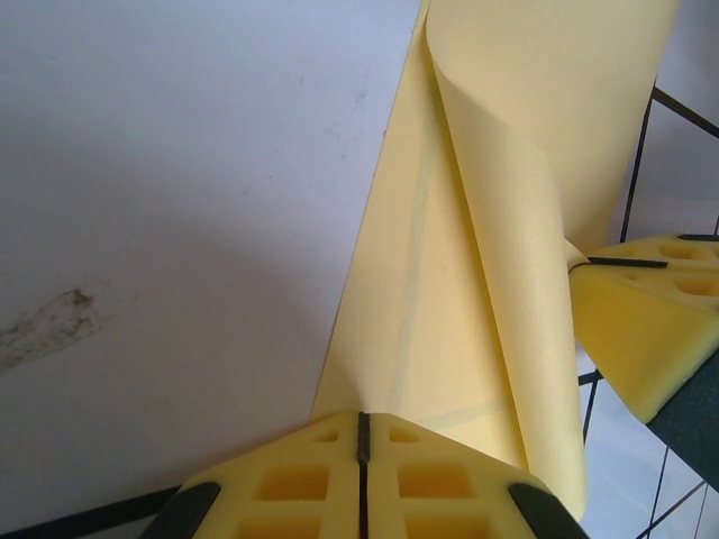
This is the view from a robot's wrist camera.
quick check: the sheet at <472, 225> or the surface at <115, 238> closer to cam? The surface at <115, 238>
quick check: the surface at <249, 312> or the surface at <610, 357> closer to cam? The surface at <249, 312>
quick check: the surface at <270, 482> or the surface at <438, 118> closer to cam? The surface at <270, 482>
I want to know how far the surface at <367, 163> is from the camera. Approximately 84 millimetres
